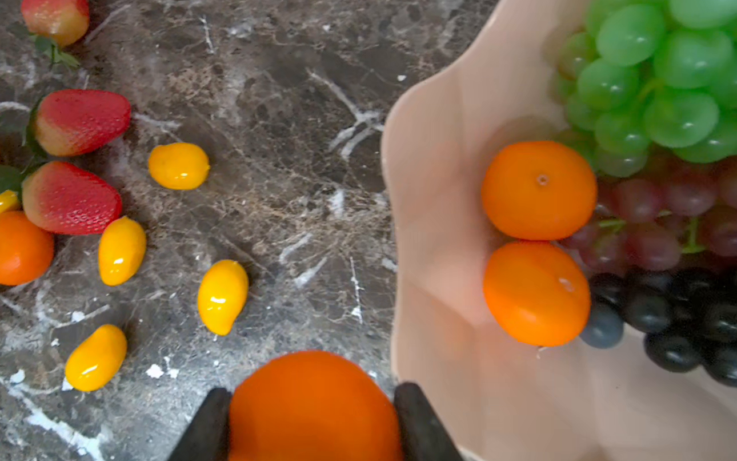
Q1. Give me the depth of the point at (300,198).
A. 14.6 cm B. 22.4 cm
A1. B. 22.4 cm

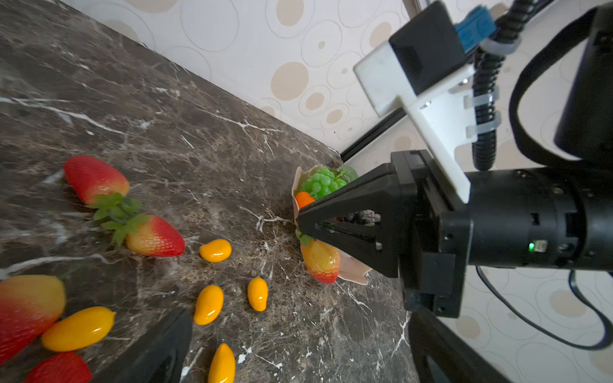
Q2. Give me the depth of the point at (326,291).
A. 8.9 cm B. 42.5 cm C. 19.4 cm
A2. B. 42.5 cm

